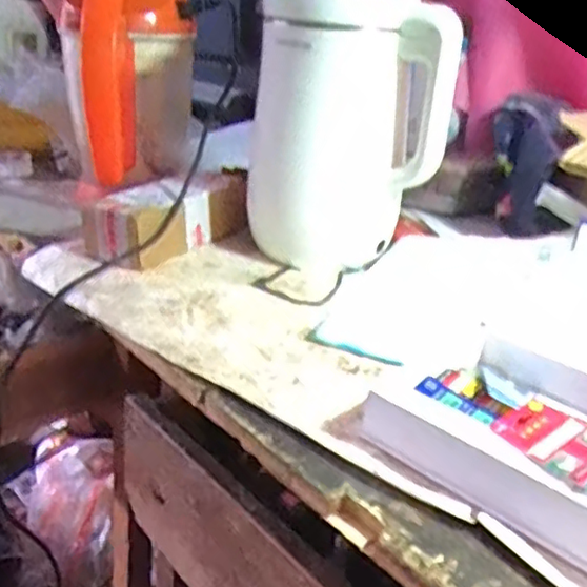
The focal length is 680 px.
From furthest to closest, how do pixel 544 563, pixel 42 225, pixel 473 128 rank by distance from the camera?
pixel 473 128
pixel 42 225
pixel 544 563

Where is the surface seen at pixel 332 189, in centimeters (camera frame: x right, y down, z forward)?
(4.3, -11.2, 73.5)

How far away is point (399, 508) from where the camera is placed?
40.7 cm

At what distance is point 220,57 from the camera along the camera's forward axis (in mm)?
1160

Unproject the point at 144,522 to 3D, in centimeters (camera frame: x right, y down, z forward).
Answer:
(-14.0, 21.5, 64.1)

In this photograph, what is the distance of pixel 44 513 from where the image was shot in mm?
1152

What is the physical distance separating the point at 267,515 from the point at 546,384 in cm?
24.0

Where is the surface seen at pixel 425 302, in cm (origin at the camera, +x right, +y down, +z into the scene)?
(12.7, 0.9, 65.6)

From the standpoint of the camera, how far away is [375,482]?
424 millimetres

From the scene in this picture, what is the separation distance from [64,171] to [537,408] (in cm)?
84.8

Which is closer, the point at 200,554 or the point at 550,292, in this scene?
the point at 200,554

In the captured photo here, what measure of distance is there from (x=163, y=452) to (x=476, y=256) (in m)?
0.389

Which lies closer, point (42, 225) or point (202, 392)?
point (202, 392)

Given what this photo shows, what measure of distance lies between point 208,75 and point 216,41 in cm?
5.8

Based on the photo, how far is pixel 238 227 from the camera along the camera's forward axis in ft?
2.706

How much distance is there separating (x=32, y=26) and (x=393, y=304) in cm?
119.2

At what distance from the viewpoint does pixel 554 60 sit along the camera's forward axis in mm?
898

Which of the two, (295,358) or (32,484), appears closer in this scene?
(295,358)

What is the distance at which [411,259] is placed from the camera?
2.468 ft

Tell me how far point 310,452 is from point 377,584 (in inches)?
5.45

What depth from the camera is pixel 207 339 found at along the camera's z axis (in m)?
0.576

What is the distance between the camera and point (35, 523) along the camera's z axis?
3.765 ft

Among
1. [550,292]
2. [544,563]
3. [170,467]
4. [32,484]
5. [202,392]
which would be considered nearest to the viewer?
[544,563]
